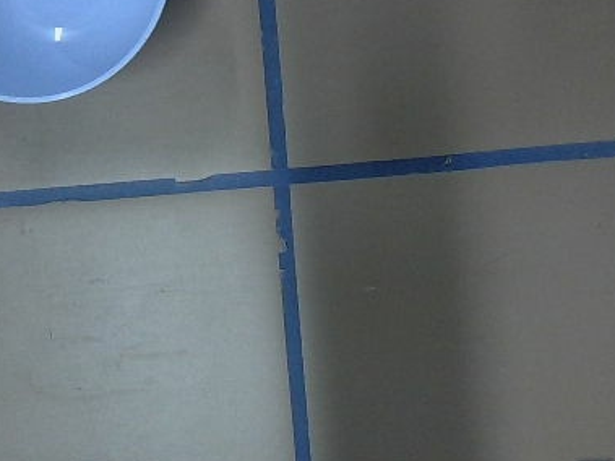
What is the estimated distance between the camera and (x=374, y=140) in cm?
45.6

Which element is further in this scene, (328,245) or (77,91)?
(328,245)

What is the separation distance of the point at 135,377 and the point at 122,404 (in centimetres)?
2.0

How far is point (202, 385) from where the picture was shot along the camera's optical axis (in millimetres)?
477

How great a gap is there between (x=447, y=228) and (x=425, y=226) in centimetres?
1.3

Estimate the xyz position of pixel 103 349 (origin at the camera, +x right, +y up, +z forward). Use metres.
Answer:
(-0.129, -0.075, 0.471)

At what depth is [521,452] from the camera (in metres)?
0.491

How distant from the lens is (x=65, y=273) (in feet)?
1.517

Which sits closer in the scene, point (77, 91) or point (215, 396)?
point (77, 91)

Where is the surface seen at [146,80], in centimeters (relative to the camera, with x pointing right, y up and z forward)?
(-9.6, 9.0, 44.5)

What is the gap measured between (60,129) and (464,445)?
32.1 centimetres

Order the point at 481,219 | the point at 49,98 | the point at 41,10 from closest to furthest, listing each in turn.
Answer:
the point at 49,98 → the point at 41,10 → the point at 481,219

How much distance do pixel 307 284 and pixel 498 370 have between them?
133 millimetres

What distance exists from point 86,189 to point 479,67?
248 mm

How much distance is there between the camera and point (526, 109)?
0.456 metres

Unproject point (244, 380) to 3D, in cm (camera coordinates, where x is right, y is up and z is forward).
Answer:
(-4.0, -9.5, 47.7)

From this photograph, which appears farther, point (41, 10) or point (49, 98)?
point (41, 10)

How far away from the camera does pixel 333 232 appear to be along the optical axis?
1.523 feet

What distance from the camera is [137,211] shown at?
458 mm

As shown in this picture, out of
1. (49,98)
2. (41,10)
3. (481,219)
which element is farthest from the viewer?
(481,219)

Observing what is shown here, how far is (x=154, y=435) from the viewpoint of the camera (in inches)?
18.96

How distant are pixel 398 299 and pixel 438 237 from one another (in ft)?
0.150

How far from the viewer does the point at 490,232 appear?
0.467 m
